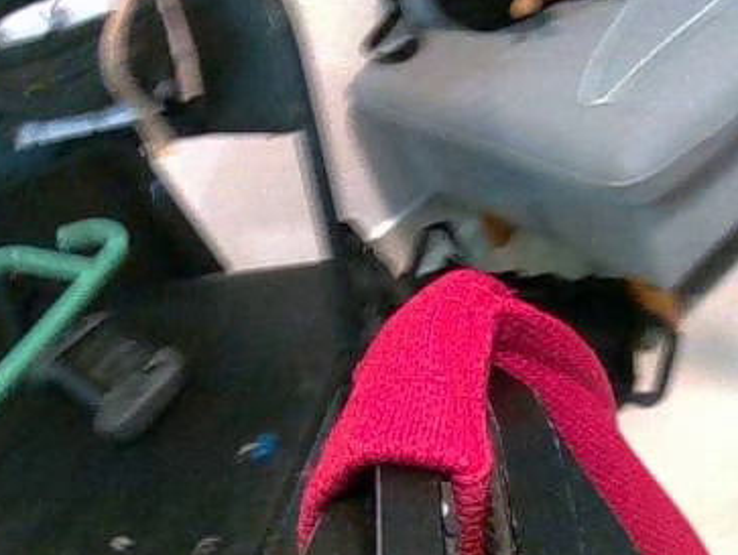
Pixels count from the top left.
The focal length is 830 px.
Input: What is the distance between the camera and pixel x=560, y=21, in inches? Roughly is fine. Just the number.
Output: 42
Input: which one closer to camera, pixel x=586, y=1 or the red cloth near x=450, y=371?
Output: red cloth near x=450, y=371
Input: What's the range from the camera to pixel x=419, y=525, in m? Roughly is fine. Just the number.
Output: 0.07
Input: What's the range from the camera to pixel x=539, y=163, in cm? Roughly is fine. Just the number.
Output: 96
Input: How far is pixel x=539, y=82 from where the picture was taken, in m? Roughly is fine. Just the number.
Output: 0.99
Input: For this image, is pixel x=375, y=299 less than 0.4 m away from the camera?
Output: No.
